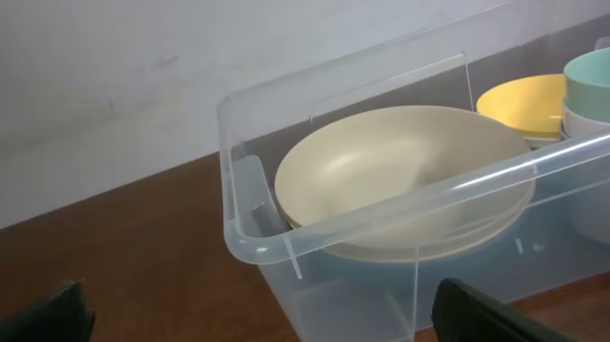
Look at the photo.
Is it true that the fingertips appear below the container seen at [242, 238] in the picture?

Yep.

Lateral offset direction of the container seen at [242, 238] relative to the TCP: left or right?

left

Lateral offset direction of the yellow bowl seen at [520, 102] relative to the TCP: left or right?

right

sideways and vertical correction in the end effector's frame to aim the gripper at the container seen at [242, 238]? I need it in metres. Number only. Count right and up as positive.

[-0.011, -0.038]

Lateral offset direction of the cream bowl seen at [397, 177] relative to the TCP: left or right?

right

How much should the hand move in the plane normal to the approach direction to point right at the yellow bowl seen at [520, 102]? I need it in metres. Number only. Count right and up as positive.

[0.263, -0.026]

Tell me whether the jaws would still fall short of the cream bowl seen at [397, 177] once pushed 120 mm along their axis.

Yep.

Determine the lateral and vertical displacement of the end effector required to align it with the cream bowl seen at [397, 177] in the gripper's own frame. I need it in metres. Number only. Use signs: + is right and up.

[0.132, -0.092]

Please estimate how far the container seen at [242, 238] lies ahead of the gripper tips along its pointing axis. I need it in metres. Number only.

0.078

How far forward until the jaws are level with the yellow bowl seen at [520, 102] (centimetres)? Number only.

29.3

